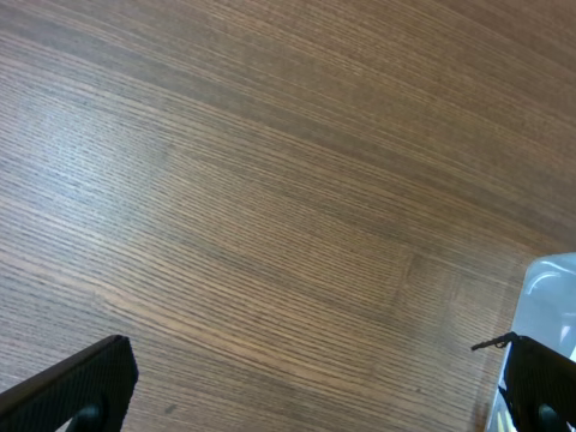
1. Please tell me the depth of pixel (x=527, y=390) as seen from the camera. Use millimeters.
~81 mm
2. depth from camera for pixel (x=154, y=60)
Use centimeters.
~24.8 cm
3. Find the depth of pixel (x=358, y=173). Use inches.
~9.9 in
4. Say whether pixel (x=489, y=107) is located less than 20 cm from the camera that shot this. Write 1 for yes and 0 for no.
0
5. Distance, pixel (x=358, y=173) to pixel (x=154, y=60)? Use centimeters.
~14.6 cm
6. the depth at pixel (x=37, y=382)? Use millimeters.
~73 mm
